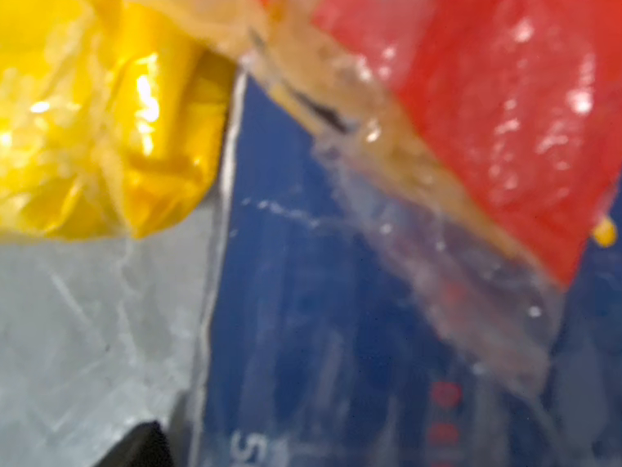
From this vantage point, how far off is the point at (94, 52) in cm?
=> 8.1 centimetres
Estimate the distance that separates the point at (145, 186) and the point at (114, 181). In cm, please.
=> 0.4 centimetres
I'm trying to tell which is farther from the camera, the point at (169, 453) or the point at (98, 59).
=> the point at (169, 453)
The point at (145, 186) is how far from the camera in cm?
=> 8.5 centimetres
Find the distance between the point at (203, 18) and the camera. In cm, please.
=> 6.7 centimetres
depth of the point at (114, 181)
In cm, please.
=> 8.4 centimetres
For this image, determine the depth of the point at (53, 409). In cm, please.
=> 11.2 centimetres
